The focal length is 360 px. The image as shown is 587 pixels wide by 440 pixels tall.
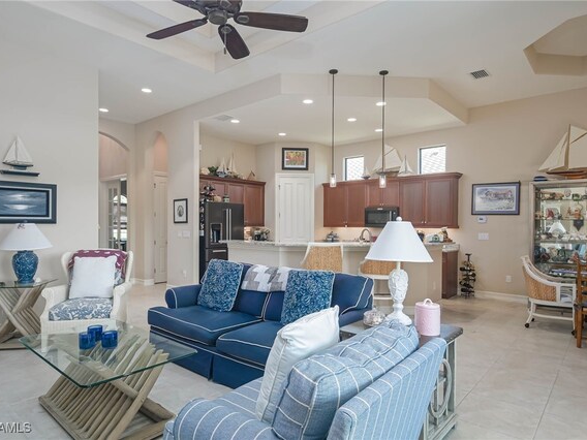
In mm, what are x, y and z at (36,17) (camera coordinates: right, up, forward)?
(-2649, 2094, 3709)

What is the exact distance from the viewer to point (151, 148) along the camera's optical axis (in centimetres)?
730

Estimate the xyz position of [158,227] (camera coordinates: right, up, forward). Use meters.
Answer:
(-2.83, -0.16, 7.57)

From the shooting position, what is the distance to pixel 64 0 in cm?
367

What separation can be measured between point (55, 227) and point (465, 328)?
5208 mm

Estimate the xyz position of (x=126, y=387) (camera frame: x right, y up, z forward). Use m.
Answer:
(-1.01, -1.02, 2.18)

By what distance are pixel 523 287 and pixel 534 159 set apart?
2.11 metres

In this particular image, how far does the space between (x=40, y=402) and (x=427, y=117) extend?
20.3 ft

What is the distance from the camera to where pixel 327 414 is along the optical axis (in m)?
1.12

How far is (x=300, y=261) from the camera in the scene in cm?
501

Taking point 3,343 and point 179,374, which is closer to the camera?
point 179,374

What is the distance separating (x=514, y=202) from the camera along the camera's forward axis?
6092mm

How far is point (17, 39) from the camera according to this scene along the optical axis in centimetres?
414

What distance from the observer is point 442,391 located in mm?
2245

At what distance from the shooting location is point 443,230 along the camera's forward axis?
684 centimetres

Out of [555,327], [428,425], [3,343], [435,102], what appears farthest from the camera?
[435,102]

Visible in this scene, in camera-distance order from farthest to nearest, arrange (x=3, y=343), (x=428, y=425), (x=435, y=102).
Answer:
1. (x=435, y=102)
2. (x=3, y=343)
3. (x=428, y=425)

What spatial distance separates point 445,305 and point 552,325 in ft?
4.74

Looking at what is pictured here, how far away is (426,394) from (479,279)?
223 inches

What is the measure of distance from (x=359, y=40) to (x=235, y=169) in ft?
14.2

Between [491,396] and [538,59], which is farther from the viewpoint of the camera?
[538,59]

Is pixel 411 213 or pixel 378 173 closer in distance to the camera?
pixel 378 173

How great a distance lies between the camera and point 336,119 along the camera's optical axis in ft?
20.7
